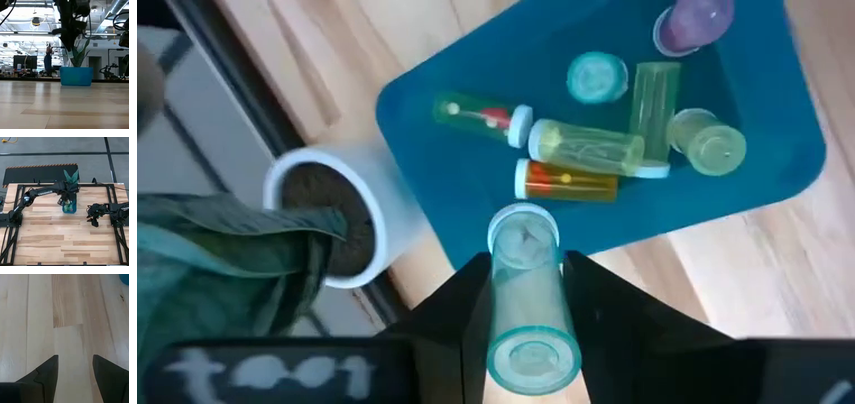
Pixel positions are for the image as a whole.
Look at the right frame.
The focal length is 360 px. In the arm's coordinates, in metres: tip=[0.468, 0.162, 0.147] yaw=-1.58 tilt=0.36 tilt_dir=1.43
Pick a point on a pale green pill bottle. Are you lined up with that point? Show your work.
Pale green pill bottle: at (523, 298)
Spot straight below the gripper: (532, 268)
Gap right in the picture ≈ 0.005 m (measured parallel to the ground, though from here the point appears left of the landing spot)
Gap up in the picture ≈ 0.005 m (measured parallel to the ground, though from here the point appears below the landing spot)
Picture right, in the arm's axes = (cos(yaw), sin(yaw)) = (cos(-1.58), sin(-1.58)) = (-0.009, -1.000)
Picture up, in the arm's axes = (-sin(yaw), cos(yaw)) = (1.000, -0.009)
Move = gap right × picture right + gap up × picture up = 0.005 × (-0.009, -1.000) + 0.005 × (1.000, -0.009) = (0.005, -0.005) m
Goal = tip + move = (0.468, 0.162) + (0.005, -0.005) = (0.473, 0.157) m
Length of the move = √(0.005² + (-0.005)²) = 0.007 m
Lined up (within 0.02 m)? 0.007 < 0.02, so yes
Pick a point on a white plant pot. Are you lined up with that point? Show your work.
White plant pot: at (397, 204)
Spot straight below the gripper: (532, 268)
Gap right in the picture ≈ -0.111 m
Gap up in the picture ≈ -0.016 m (measured parallel to the ground, though from here the point appears above the landing spot)
Picture right, in the arm's axes = (cos(yaw), sin(yaw)) = (cos(-1.58), sin(-1.58)) = (-0.009, -1.000)
Picture up, in the arm's axes = (-sin(yaw), cos(yaw)) = (1.000, -0.009)
Move = gap right × picture right + gap up × picture up = -0.111 × (-0.009, -1.000) + (-0.016) × (1.000, -0.009) = (-0.015, 0.111) m
Goal = tip + move = (0.468, 0.162) + (-0.015, 0.111) = (0.453, 0.273) m
Length of the move = √((-0.015)² + 0.111²) = 0.112 m
Lined up (within 0.02 m)? 0.112 ≥ 0.02, so no
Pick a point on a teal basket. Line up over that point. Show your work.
Teal basket: at (765, 168)
Spot straight below the gripper: (532, 268)
Gap right in the picture ≈ 0.083 m
Gap up in the picture ≈ 0.018 m
Picture right, in the arm's axes = (cos(yaw), sin(yaw)) = (cos(-1.58), sin(-1.58)) = (-0.009, -1.000)
Picture up, in the arm's axes = (-sin(yaw), cos(yaw)) = (1.000, -0.009)
Move = gap right × picture right + gap up × picture up = 0.083 × (-0.009, -1.000) + 0.018 × (1.000, -0.009) = (0.017, -0.083) m
Goal = tip + move = (0.468, 0.162) + (0.017, -0.083) = (0.485, 0.079) m
Length of the move = √(0.017² + (-0.083)²) = 0.085 m
Lined up to begin with (within 0.02 m)? 0.085 ≥ 0.02, so no
